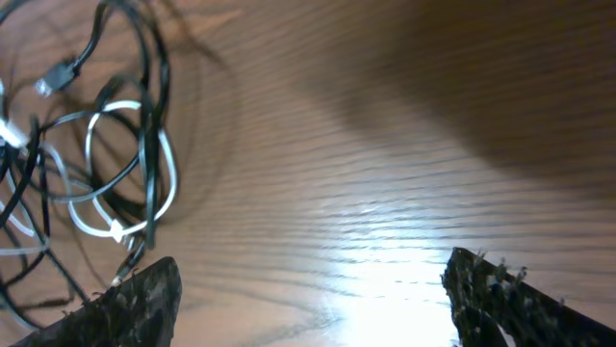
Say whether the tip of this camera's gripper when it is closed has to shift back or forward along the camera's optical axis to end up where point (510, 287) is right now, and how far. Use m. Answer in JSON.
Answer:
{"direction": "back", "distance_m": 0.025}

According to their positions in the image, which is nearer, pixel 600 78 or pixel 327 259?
pixel 600 78

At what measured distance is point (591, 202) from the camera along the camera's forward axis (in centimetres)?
12.1

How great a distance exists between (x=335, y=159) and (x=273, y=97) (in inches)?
1.92

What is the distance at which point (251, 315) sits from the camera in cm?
20.8

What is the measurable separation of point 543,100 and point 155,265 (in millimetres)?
149

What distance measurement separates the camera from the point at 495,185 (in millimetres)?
134

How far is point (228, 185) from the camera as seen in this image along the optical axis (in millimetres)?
198

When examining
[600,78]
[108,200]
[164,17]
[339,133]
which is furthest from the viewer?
[108,200]

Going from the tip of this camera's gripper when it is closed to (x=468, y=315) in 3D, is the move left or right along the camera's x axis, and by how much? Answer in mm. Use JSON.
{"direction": "right", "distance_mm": 45}

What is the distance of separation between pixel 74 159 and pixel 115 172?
54 millimetres

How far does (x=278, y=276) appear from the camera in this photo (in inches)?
7.58

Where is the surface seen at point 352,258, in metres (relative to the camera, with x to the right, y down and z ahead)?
(0.026, 0.047, 0.169)

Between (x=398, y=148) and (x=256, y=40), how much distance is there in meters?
0.10

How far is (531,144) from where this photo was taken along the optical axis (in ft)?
0.41

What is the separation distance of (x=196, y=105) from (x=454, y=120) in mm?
149

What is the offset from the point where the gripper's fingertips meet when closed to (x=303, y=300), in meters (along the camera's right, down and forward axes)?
(-0.001, 0.042, 0.093)

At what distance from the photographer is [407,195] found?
151 millimetres

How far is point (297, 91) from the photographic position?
0.545 feet

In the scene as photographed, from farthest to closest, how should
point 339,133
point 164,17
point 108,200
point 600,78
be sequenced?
point 108,200 > point 164,17 > point 339,133 > point 600,78

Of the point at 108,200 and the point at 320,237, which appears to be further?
the point at 108,200

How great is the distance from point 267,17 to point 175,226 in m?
0.15

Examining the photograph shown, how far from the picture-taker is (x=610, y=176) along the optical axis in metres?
0.12

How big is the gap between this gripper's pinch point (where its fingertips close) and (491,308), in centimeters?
4.9

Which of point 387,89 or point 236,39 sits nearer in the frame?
point 387,89

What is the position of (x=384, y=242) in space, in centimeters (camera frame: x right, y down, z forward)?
(4.1, 3.6, 16.0)

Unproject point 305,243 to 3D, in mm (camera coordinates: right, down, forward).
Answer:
(0, 41, 180)
